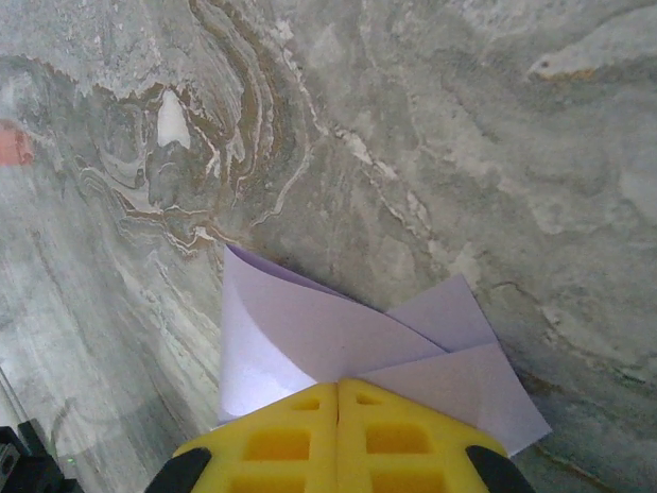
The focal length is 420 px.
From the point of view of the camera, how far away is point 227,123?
0.112 m

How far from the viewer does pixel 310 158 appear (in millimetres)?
92

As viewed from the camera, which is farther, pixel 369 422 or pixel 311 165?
pixel 311 165

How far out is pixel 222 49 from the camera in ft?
0.355

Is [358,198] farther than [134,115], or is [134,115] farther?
[134,115]

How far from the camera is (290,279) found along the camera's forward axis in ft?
0.333

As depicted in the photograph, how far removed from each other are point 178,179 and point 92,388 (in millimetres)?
178

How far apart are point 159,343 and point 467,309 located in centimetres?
13.5

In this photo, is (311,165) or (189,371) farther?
(189,371)

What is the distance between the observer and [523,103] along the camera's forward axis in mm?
60

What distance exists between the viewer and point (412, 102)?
0.073 metres

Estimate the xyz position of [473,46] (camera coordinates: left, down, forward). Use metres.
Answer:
(-0.023, -0.031, 0.064)

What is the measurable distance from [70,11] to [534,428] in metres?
0.225

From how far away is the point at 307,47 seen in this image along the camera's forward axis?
8.8 centimetres

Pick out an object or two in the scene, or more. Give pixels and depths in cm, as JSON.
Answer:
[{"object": "folded paper", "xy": [311, 335], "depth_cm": 9.7}]

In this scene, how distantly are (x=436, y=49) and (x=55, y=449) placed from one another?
1.445ft

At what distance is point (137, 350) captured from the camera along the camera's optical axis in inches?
7.27

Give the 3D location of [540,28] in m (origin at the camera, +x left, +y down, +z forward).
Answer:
(-0.030, -0.031, 0.057)
